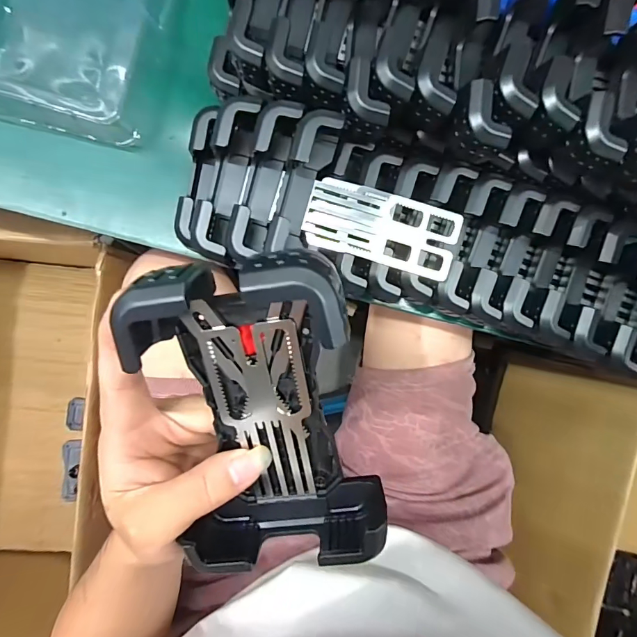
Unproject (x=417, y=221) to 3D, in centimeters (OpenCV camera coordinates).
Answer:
(6.3, -6.2, 26.3)

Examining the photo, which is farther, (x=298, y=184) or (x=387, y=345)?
(x=387, y=345)

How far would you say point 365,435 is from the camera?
0.452m

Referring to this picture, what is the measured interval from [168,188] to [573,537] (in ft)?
2.114

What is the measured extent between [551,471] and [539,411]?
0.282 feet

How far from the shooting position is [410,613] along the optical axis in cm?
30.2

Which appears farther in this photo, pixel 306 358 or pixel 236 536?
pixel 236 536

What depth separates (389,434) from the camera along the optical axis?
422 mm

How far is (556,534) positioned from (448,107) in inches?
23.30

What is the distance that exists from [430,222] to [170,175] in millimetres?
195

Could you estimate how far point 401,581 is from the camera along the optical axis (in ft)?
1.092

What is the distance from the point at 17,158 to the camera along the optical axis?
0.296m

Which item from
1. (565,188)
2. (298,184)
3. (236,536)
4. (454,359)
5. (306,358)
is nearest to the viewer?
(306,358)

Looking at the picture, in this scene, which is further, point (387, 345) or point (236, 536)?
point (387, 345)

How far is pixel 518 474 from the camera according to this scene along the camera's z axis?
623 mm

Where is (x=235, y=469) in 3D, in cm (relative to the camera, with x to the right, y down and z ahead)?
(-3.9, 7.1, 19.2)

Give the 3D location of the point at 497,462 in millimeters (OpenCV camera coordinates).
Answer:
(201, 161, 460)

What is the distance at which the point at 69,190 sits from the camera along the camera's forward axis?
0.302 m

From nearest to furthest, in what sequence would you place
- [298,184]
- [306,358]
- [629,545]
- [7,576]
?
[306,358] → [298,184] → [629,545] → [7,576]

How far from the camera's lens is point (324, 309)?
140 mm

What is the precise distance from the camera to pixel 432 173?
0.880 feet

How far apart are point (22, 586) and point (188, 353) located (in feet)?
2.917

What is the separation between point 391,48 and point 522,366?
0.540 metres
